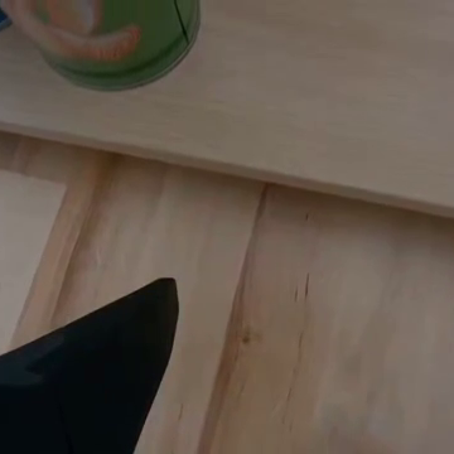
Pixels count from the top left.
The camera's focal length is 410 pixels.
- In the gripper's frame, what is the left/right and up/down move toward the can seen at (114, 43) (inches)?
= 2.8 to the left; 2.7 up
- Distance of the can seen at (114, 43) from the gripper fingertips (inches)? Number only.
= 4.6
